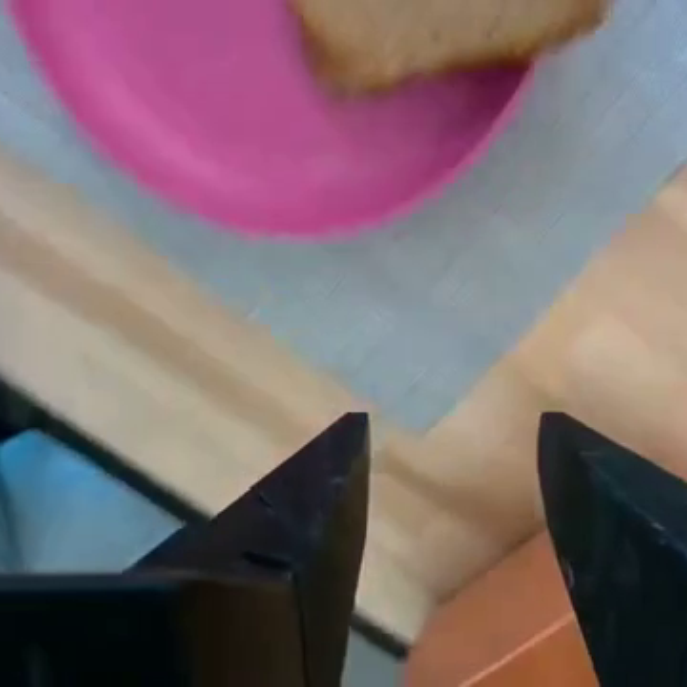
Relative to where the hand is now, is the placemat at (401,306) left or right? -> left
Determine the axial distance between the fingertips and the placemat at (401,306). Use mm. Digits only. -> 163
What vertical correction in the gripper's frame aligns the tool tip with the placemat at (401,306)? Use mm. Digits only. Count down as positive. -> 25
